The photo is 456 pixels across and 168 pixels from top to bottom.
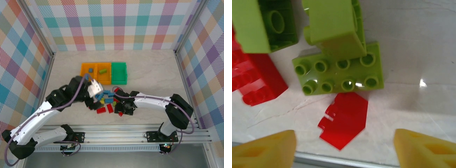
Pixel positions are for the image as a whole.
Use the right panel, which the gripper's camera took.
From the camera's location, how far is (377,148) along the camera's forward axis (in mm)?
135

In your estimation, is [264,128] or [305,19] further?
[264,128]

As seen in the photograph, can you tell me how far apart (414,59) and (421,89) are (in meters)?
0.02

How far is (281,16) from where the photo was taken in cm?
8.7

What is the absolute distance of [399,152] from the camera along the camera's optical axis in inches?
3.34

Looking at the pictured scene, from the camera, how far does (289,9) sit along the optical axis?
91mm

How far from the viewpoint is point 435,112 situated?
105mm

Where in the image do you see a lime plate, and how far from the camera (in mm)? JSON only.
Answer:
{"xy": [340, 75], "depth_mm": 98}

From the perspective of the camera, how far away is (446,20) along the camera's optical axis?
7.8 cm

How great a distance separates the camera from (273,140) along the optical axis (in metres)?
0.07

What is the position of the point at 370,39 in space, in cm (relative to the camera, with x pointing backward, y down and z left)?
(-9.2, -3.0, -1.9)

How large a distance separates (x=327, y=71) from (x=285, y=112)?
0.243ft

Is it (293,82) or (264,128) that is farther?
(264,128)

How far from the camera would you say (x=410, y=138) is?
0.07m

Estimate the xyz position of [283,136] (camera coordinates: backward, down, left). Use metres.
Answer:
(-0.078, 0.030, 0.034)

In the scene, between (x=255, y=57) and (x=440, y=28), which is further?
(x=255, y=57)

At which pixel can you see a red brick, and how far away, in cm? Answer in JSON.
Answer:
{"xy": [344, 120], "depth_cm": 9.0}

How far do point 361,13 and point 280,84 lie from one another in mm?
85

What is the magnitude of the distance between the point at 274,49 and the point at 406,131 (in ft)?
0.30
